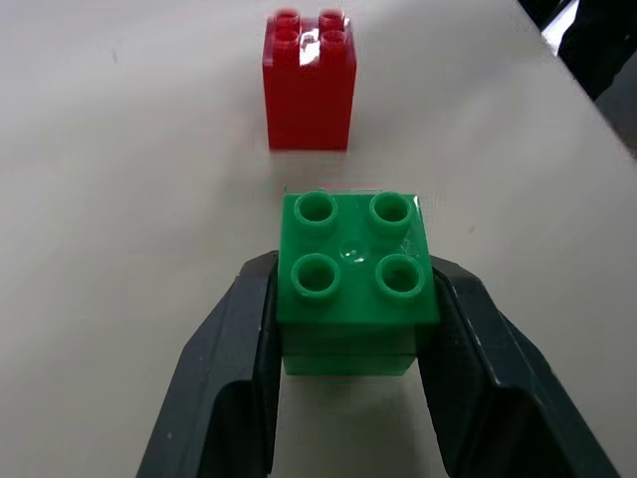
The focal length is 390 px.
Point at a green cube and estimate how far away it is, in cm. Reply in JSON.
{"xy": [355, 279], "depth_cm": 7.9}
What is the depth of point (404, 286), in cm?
7.9
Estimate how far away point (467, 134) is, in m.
0.167
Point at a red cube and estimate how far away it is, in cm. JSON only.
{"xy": [308, 78], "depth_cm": 14.2}
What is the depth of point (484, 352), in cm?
6.3
